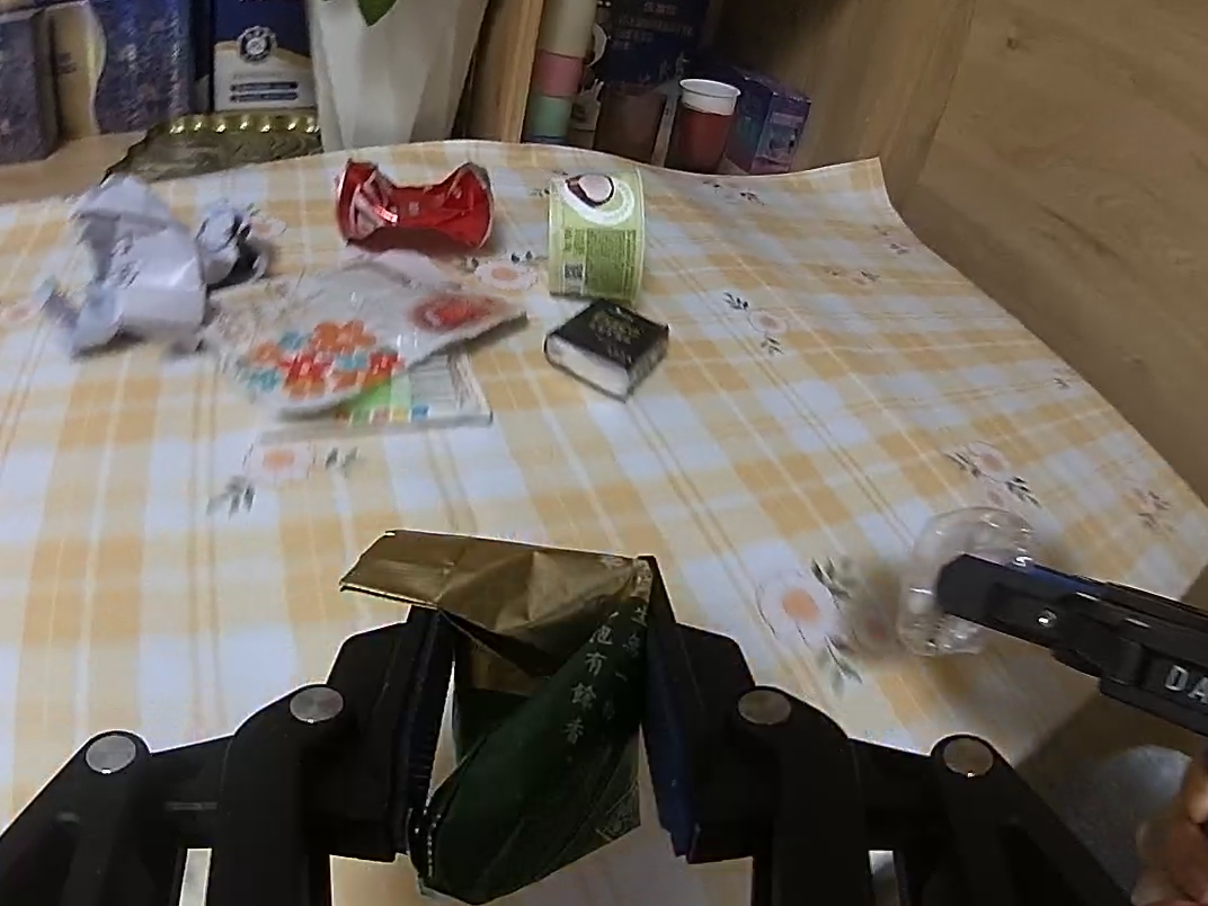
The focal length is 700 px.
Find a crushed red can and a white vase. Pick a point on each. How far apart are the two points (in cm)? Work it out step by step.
Crushed red can: at (381, 214), depth ≈ 39.8 cm
White vase: at (387, 81), depth ≈ 54.1 cm
Offset in the image plane ≈ 16.4 cm
Depth offset = 54.1 - 39.8 = 14.3 cm
Distance = √(offset in the image plane² + depth offset²) = √(16.4² + 14.3²) = 21.8 cm
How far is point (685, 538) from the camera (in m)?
0.29
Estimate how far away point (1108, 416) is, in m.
0.46
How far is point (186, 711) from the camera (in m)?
0.19
